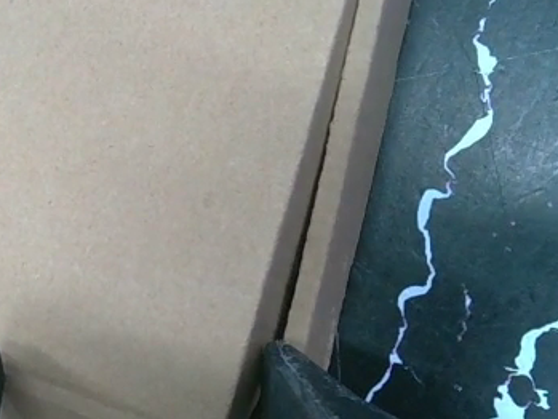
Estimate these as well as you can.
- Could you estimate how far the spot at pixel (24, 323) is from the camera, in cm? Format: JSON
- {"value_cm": 14.6}
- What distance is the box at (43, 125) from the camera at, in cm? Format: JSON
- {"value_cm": 15.6}
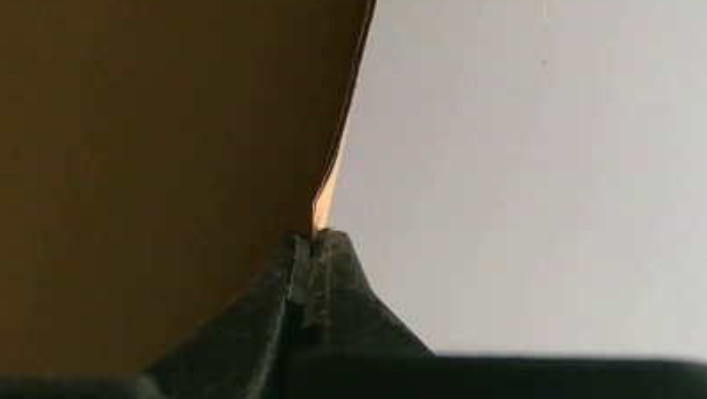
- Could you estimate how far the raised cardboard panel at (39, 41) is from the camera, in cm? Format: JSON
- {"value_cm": 16.4}
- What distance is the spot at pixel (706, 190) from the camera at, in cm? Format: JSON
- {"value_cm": 63.6}
